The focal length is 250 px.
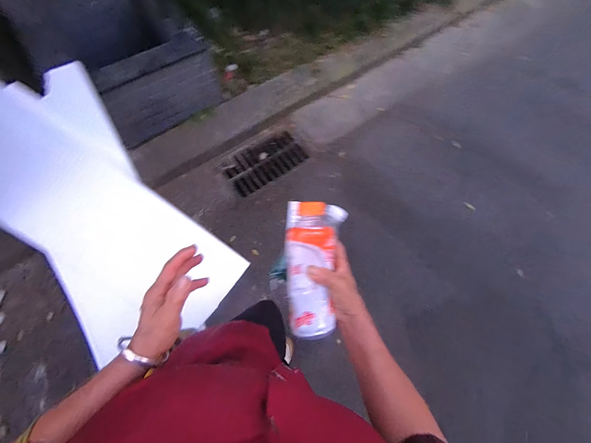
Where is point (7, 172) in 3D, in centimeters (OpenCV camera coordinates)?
(-117.2, -20.1, 101.1)

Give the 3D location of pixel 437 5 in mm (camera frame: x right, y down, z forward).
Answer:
(990, -1508, 1738)

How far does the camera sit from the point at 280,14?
1718 mm

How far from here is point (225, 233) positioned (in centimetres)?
129.8

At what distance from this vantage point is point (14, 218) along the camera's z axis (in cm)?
106.0

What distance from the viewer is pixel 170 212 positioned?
1271mm

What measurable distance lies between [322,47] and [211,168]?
99.9cm

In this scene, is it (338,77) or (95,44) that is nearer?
(95,44)

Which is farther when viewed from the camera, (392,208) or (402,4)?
(402,4)

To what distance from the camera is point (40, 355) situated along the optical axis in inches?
41.97

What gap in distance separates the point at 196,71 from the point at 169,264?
1.229 meters

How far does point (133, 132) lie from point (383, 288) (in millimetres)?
1464

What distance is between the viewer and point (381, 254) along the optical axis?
1.369 meters

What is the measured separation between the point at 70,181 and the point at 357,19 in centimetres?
193.0

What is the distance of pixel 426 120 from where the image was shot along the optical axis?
61.22 inches

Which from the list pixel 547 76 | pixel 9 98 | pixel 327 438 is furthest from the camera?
pixel 547 76

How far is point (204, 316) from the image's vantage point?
41.46 inches

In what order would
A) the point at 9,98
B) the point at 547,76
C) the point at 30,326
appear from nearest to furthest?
1. the point at 9,98
2. the point at 30,326
3. the point at 547,76

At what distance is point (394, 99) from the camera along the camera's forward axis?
62.90 inches

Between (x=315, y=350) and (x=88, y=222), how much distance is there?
1.239 meters

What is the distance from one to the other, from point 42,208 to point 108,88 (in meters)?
0.600

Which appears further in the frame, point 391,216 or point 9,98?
point 391,216

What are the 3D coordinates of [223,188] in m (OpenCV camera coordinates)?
(-0.395, -0.182, 1.363)
